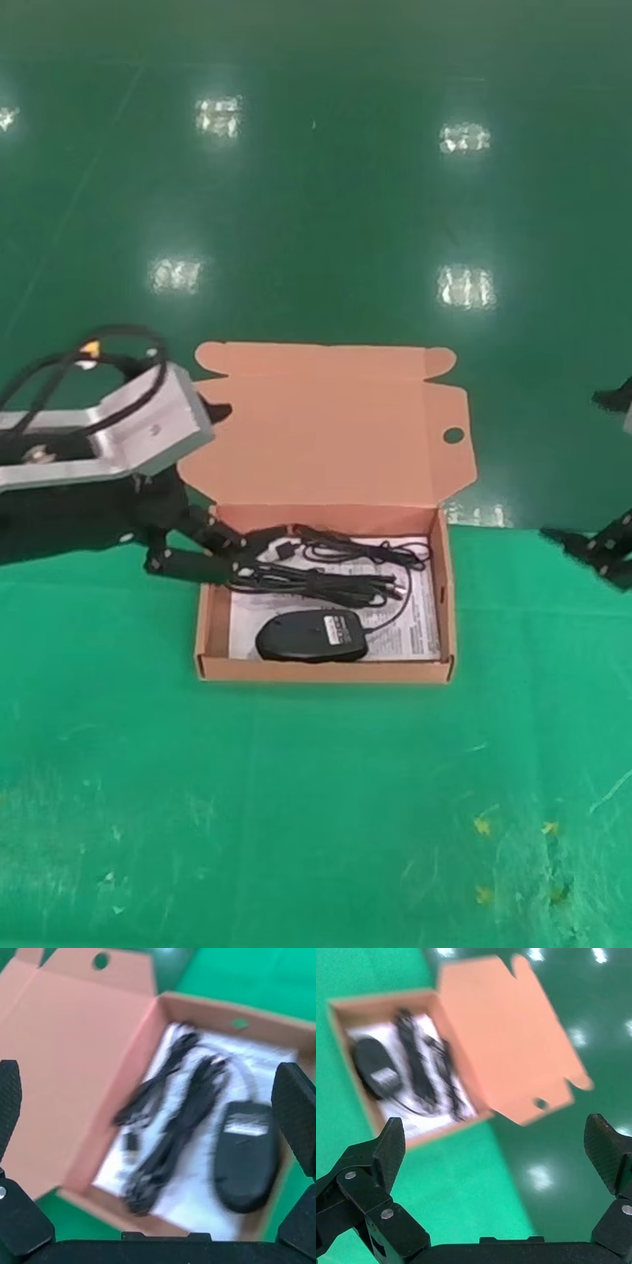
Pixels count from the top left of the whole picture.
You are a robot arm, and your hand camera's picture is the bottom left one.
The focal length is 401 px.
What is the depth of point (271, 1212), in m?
0.33
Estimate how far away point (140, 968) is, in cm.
48.5
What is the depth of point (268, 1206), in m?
0.34
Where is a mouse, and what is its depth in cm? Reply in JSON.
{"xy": [243, 1153], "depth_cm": 35.8}
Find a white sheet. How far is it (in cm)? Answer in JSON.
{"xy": [265, 1065], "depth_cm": 40.4}
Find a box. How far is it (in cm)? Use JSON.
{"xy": [249, 1019], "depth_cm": 40.2}
